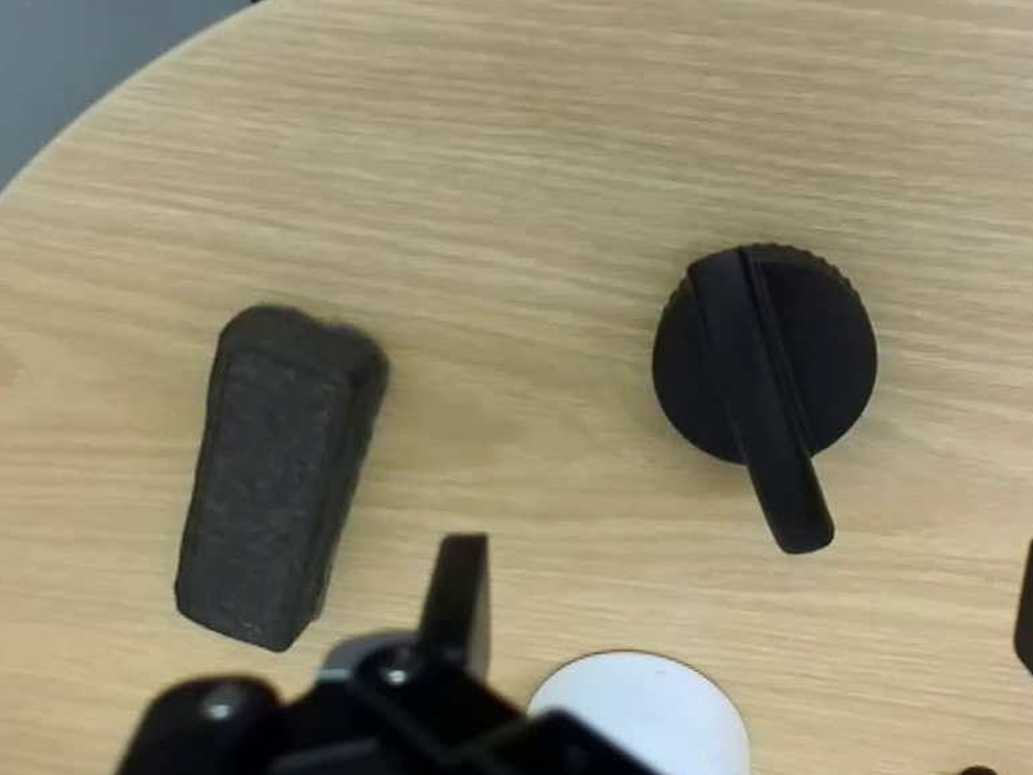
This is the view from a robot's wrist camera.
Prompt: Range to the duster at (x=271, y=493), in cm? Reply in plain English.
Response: Relative to the camera, the duster at (x=271, y=493) sits at a depth of 34.3 cm.

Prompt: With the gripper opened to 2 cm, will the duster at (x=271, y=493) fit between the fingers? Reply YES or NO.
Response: NO

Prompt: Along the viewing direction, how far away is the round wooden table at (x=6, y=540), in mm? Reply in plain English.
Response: The distance between the lens and the round wooden table at (x=6, y=540) is 399 mm.

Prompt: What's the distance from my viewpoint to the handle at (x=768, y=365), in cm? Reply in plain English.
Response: Measured from the camera, the handle at (x=768, y=365) is 26.7 cm away.

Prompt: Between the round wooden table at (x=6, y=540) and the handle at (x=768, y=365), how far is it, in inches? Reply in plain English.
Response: The handle at (x=768, y=365) and the round wooden table at (x=6, y=540) are 12.4 in apart.

